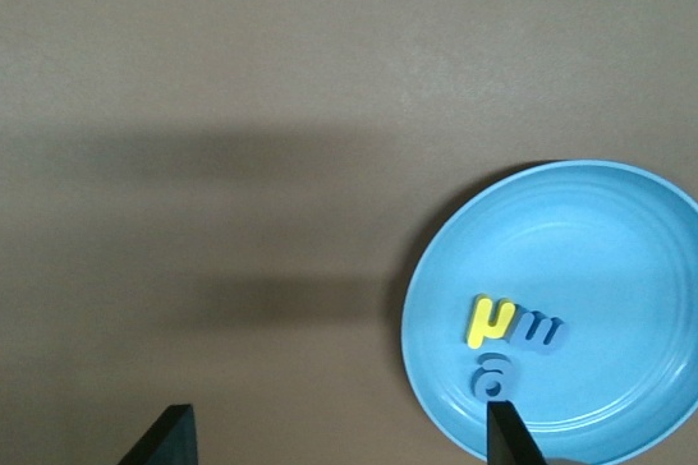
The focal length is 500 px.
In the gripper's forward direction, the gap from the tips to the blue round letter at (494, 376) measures 5.5 inches.
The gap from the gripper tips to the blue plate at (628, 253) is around 8.6 inches.
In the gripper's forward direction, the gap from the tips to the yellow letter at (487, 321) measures 5.4 inches.
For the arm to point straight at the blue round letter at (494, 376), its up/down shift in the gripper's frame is 1.9 inches down.
